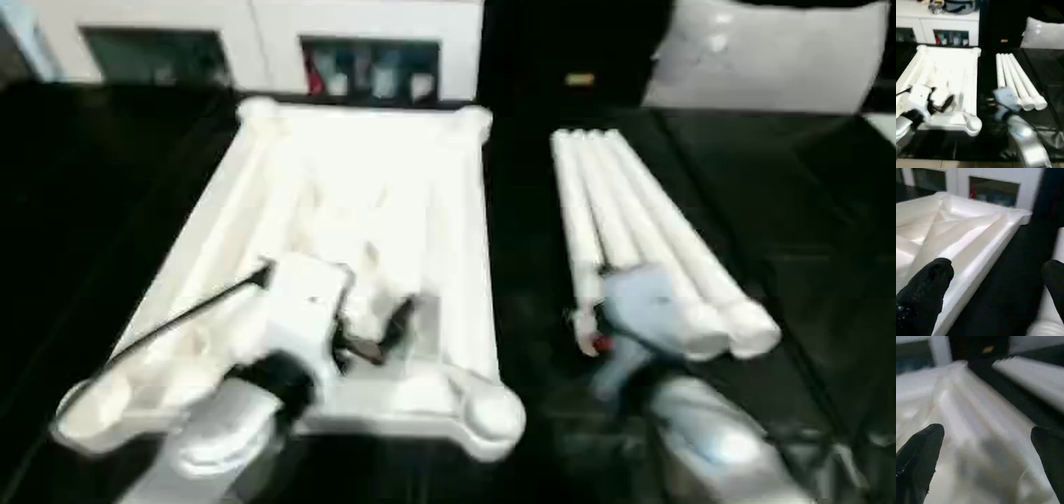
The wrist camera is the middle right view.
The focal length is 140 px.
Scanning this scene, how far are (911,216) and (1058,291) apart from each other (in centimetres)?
50.5

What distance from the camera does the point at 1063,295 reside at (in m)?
0.073

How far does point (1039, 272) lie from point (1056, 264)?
0.806 ft

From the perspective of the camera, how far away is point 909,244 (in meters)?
0.321

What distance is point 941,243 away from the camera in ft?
1.150

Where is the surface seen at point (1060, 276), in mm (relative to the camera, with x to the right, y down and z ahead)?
(47, 14, 77)

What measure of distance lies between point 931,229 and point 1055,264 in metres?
0.384

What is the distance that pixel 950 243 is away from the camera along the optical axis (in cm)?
37.1

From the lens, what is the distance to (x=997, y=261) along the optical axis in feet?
1.089

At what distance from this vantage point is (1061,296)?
7.5 centimetres

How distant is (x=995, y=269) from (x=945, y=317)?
164 millimetres

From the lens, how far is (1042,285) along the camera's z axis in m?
0.274

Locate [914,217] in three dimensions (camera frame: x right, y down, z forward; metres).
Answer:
(-0.221, -0.116, 0.479)

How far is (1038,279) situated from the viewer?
28.9 cm

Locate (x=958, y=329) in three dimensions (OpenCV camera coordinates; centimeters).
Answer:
(-2.9, 10.7, 18.9)

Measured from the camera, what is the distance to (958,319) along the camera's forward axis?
203 mm
